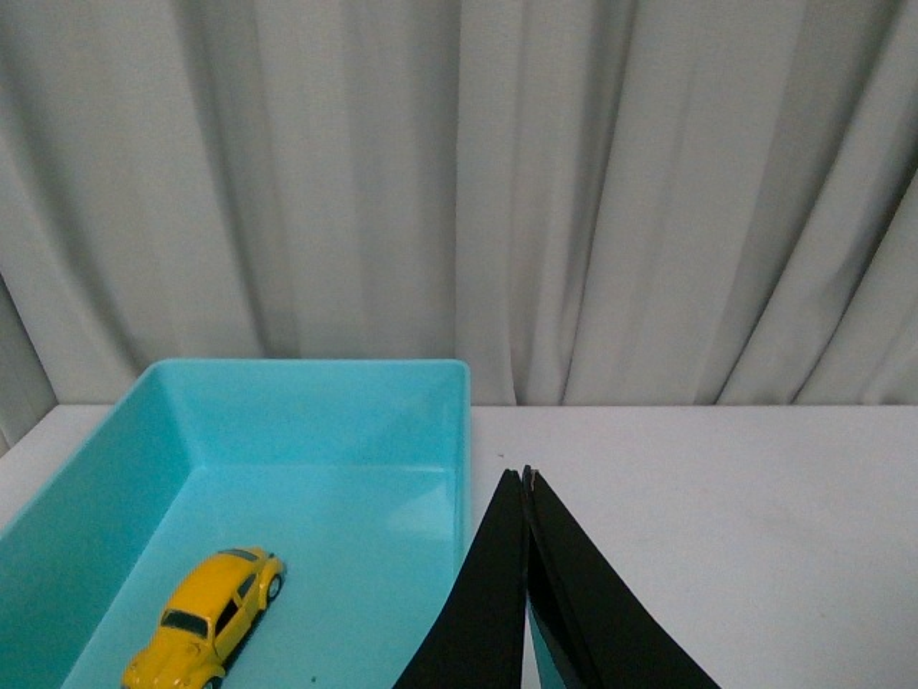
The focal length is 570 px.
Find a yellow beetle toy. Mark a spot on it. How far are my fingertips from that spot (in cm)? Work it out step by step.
Where the fingertips would meet: at (508, 473), depth: about 10.2 cm
Yellow beetle toy: at (205, 617), depth: about 31.2 cm
Forward = object depth - fingertip depth = 31.2 - 10.2 = 21.0 cm
Right of the fingertips: about -14.8 cm
Down from the fingertips: about 12.4 cm
Distance = sqrt(forward^2 + right^2 + down^2) = sqrt(21.0^2 + (-14.8)^2 + 12.4^2) = 28.5 cm
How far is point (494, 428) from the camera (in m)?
0.535
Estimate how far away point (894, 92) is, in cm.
39.0
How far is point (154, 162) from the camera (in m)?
0.414
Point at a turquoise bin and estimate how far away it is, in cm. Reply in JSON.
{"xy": [462, 431], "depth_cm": 37.7}
